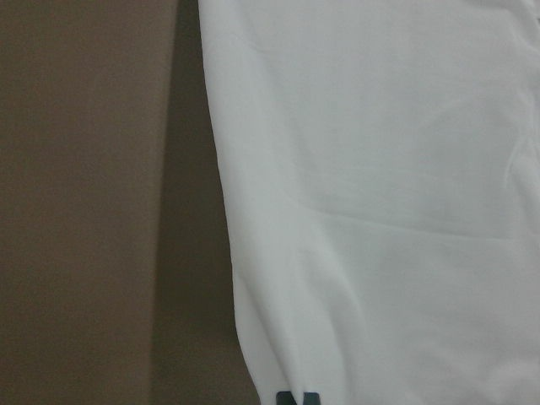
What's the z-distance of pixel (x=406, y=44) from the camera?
~316 millimetres

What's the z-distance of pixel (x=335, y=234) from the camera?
~259 millimetres

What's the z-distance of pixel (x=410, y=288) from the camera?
~270 millimetres

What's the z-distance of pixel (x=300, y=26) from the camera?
~284 millimetres

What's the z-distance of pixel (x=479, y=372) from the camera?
~267 millimetres

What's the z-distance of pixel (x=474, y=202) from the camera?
~302 millimetres

